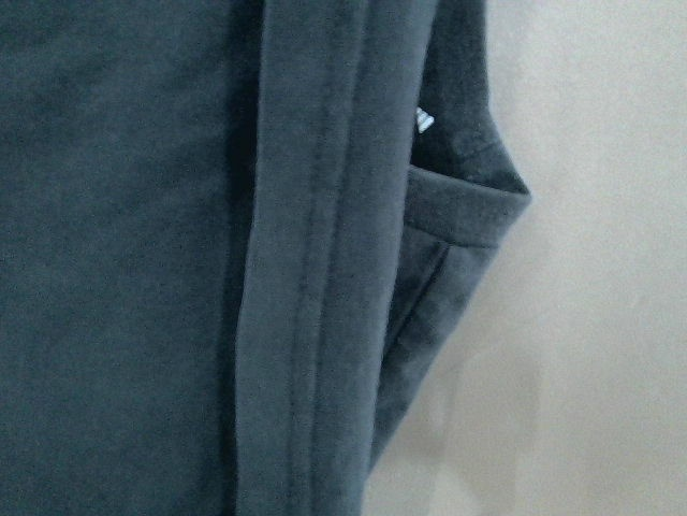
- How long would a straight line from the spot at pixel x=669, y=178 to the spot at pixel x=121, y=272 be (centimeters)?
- 17 centimeters
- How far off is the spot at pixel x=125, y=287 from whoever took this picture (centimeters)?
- 13 centimeters
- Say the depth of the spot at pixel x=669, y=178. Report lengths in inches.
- 6 inches
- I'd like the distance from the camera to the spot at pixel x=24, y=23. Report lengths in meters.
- 0.12 meters
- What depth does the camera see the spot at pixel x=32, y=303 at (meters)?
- 0.12 meters
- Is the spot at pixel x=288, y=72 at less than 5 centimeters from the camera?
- No
